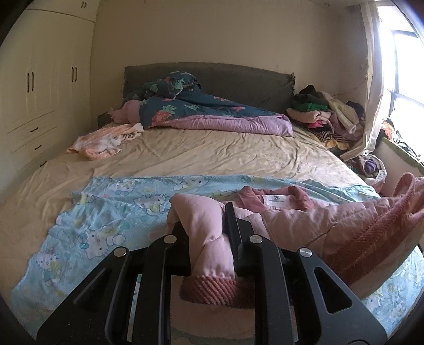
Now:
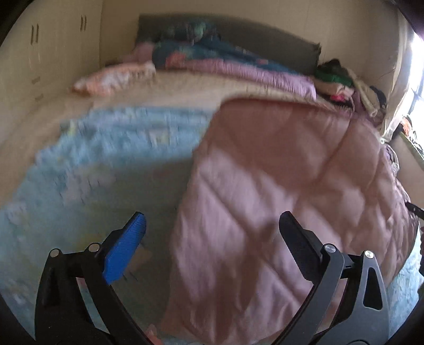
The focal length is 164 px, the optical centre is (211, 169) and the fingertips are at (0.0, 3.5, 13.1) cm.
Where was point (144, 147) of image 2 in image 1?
[141, 214]
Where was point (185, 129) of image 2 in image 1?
[170, 196]
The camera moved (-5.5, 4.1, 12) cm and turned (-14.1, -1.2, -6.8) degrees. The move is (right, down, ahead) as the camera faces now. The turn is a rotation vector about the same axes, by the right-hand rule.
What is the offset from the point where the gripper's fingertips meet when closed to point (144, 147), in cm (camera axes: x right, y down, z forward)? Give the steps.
In image 1: (141, 214)
Lens distortion: too large to triangulate
Depth by eye ~ 29.7 cm
Right of the camera ~ -13.0 cm
Down from the camera ~ -4.3 cm
Offset = (right, down, depth) - fingertips = (-13.0, -4.3, 29.7) - (0.0, 3.5, 13.1) = (-13.0, -7.8, 16.6) cm
If I closed now, would that point be between the fingertips? no
